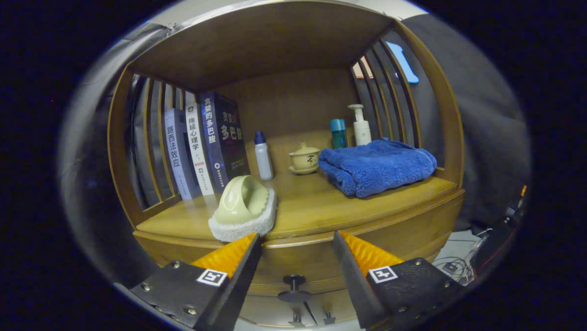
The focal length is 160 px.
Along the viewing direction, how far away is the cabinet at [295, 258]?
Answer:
13.8 cm
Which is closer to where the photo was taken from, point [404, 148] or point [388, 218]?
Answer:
point [388, 218]
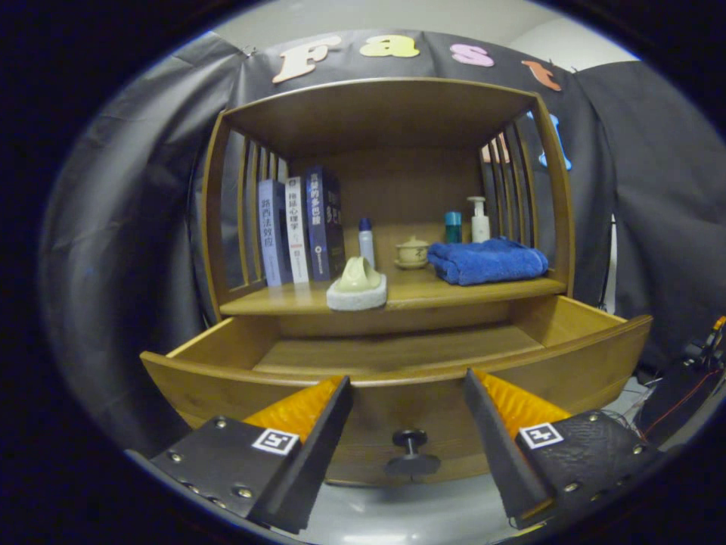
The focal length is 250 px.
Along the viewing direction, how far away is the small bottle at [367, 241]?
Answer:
55.3 cm
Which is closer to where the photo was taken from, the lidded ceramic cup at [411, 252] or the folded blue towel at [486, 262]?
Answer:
the folded blue towel
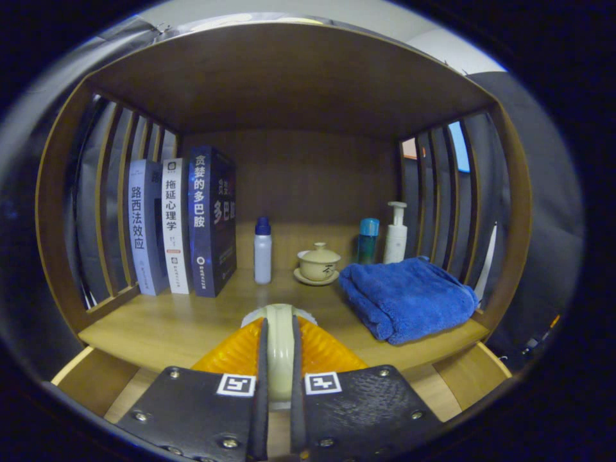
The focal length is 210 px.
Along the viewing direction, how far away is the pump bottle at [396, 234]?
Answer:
41.9 cm
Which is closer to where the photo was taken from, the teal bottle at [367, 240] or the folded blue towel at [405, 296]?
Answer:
the folded blue towel
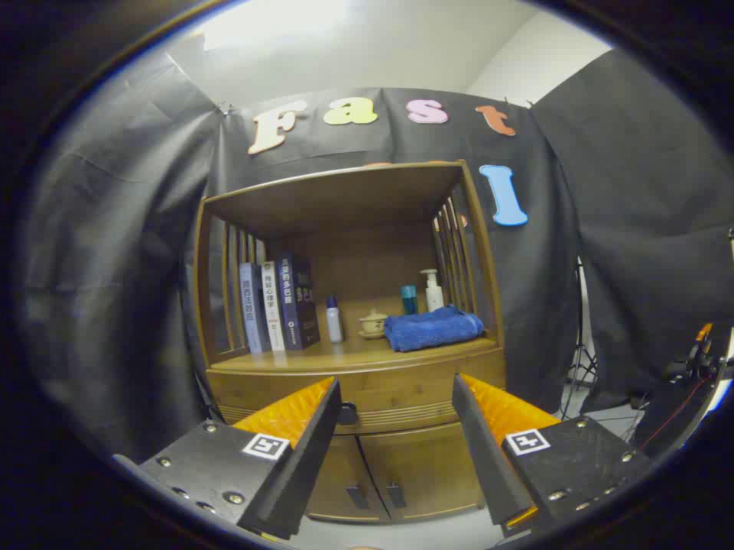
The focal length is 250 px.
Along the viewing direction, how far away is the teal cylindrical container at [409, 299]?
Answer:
66.3 cm
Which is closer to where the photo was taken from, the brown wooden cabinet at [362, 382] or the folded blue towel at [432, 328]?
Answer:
the brown wooden cabinet
